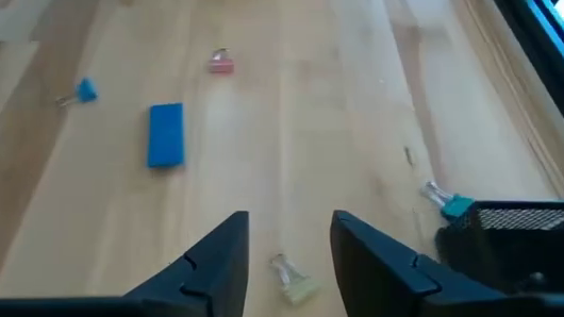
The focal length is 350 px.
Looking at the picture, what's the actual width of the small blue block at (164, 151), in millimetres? 19
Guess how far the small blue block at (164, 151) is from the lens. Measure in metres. 0.197
